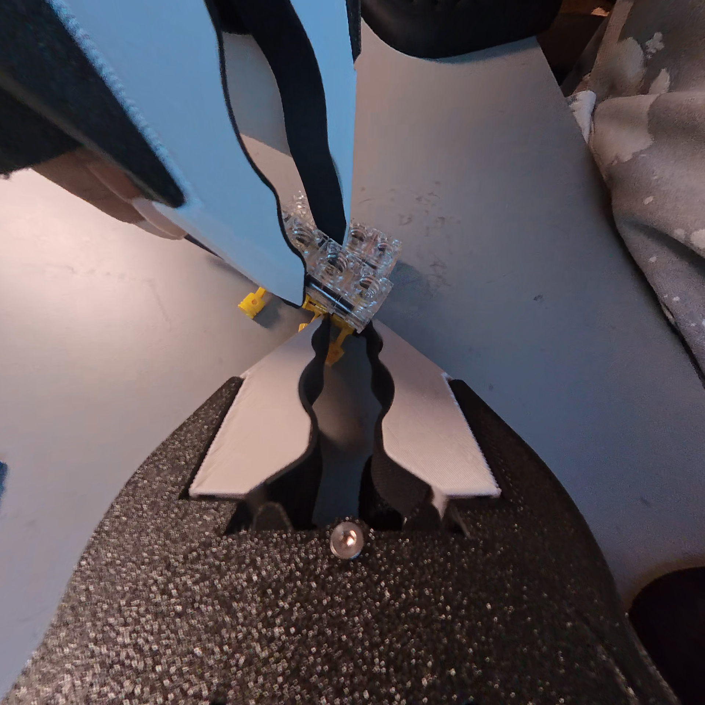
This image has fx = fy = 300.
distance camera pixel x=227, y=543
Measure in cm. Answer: That's 5.2 cm.
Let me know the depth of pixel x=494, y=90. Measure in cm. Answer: It's 23.1 cm away.
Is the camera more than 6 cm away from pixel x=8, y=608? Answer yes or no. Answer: yes
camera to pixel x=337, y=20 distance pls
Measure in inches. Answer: Approximately 3.1 in.
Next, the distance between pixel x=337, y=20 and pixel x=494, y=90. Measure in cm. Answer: Around 22.5 cm.
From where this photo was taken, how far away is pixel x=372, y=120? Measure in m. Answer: Around 0.205 m.
